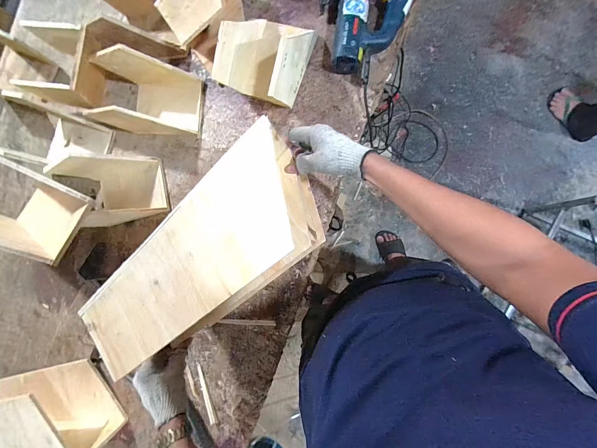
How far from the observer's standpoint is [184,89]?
2.200 ft

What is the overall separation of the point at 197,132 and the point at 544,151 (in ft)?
4.50

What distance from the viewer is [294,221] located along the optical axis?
493 mm

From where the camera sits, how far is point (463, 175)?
1.24 metres

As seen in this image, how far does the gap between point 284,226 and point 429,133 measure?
1.17 m

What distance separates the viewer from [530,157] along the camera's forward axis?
119.2cm

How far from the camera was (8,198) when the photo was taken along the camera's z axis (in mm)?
760

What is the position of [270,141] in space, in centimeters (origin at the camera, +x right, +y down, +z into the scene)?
(-3.8, -11.1, 37.9)

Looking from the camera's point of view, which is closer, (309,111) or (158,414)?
(158,414)

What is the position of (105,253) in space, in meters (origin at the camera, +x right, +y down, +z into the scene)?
(-0.488, 0.074, 0.715)

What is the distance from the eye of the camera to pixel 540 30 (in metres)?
1.20

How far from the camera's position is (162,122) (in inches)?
25.91

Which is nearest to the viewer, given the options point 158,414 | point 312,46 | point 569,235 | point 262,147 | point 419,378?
point 419,378

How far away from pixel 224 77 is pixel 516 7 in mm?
1465

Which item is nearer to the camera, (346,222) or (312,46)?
(312,46)

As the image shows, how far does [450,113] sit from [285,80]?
3.352 feet

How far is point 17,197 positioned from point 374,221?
123.0 centimetres

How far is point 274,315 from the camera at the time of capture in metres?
0.64

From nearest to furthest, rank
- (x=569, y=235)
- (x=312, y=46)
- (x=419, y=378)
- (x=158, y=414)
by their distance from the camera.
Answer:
(x=419, y=378) < (x=158, y=414) < (x=312, y=46) < (x=569, y=235)

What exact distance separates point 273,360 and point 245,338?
80mm

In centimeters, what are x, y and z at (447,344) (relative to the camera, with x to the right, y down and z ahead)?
(15.2, 12.3, 28.8)

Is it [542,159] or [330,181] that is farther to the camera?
[542,159]

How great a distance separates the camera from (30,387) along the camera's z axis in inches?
27.87
